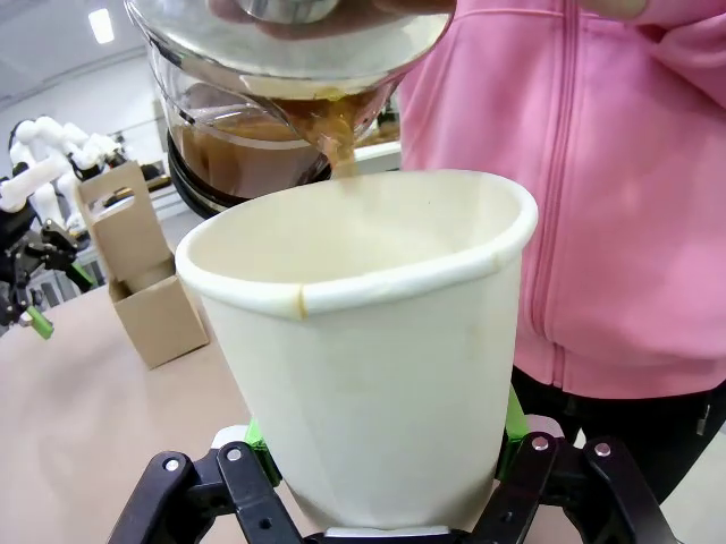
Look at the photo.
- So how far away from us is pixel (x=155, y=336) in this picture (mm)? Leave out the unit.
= 425
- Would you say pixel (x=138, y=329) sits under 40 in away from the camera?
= yes
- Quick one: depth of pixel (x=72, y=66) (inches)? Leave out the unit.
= 157.9
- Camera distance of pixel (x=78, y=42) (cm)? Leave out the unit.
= 341.1
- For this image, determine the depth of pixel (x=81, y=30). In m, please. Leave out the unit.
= 3.111
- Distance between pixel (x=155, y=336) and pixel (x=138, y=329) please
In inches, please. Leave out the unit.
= 0.9
